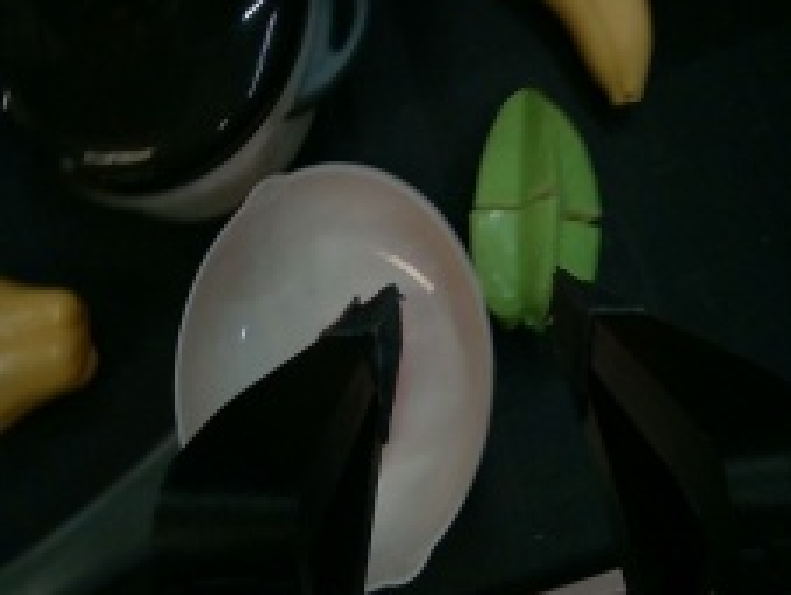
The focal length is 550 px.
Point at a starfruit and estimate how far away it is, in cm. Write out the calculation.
Position in the image: (540, 204)
Edge pixels: (474, 208), (600, 208)
Span in the image = 600 − 474 = 126 px
Physical span ≈ 5.0 cm
Depth = focal length × physical span / span in the image = 550 × 5.0 / 126 = 21.8 cm
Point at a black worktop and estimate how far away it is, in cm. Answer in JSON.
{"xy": [754, 110], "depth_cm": 25.3}
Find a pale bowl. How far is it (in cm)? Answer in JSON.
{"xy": [309, 271], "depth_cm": 23.0}
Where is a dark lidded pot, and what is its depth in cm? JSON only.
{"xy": [155, 5], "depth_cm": 17.6}
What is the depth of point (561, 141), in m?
0.218
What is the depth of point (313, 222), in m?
0.223
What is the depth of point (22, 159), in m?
0.245
